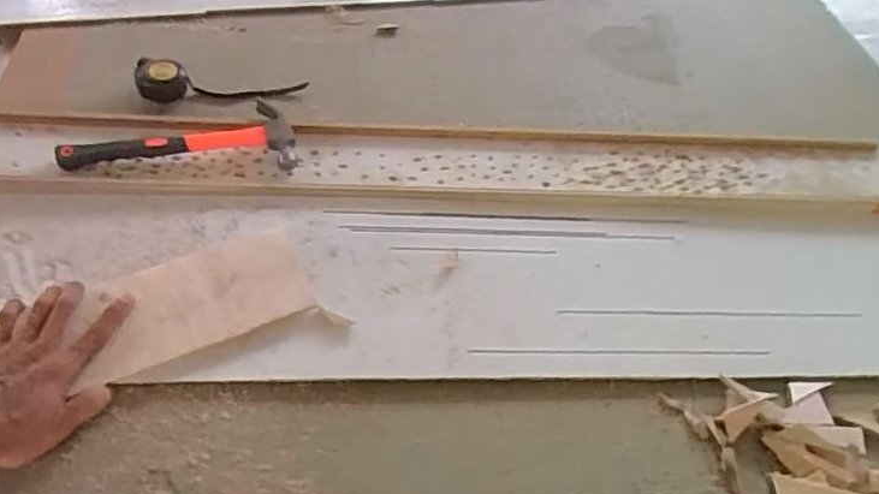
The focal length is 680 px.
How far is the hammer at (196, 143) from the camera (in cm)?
81.4
